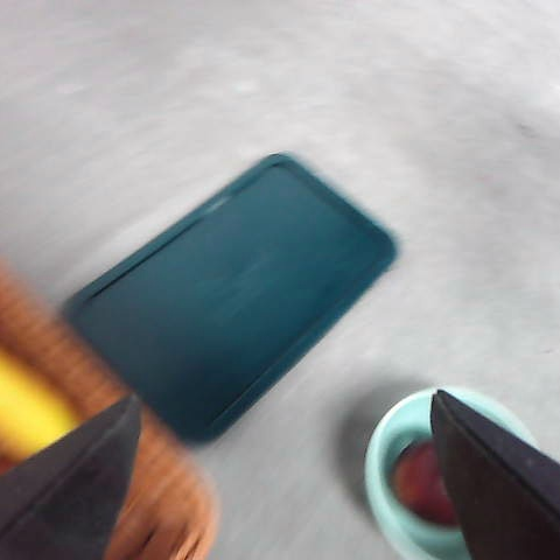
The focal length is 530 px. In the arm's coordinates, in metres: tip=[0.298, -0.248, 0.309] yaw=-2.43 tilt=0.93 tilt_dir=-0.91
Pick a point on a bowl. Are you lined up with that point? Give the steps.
Bowl: pixel (417, 539)
Spot straight below the gripper: (261, 548)
Gap right in the image ≈ 0.107 m
Gap up in the image ≈ 0.004 m
Image right, in the arm's axes = (cos(yaw), sin(yaw)) = (cos(-2.43), sin(-2.43)) = (-0.757, -0.653)
Image up, in the arm's axes = (-sin(yaw), cos(yaw)) = (0.653, -0.757)
Move = gap right * image right + gap up * image up = 0.107 * (-0.757, -0.653) + 0.004 * (0.653, -0.757) = (-0.078, -0.073) m
New position = tip + move = (0.298, -0.248) + (-0.078, -0.073) = (0.220, -0.321) m
Length of the move = sqrt((-0.078)^2 + (-0.073)^2) = 0.107 m
Lined up (within 0.02 m)? 0.107 >= 0.02, so no
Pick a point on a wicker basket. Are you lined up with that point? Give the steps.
Wicker basket: pixel (168, 513)
Spot straight below the gripper: (261, 548)
Gap right in the image ≈ -0.061 m
Gap up in the image ≈ 0.015 m
Image right, in the arm's axes = (cos(yaw), sin(yaw)) = (cos(-2.43), sin(-2.43)) = (-0.757, -0.653)
Image up, in the arm's axes = (-sin(yaw), cos(yaw)) = (0.653, -0.757)
Move = gap right * image right + gap up * image up = -0.061 * (-0.757, -0.653) + 0.015 * (0.653, -0.757) = (0.056, 0.028) m
New position = tip + move = (0.298, -0.248) + (0.056, 0.028) = (0.354, -0.220) m
Length of the move = sqrt(0.056^2 + 0.028^2) = 0.063 m
Lined up (within 0.02 m)? 0.063 >= 0.02, so no
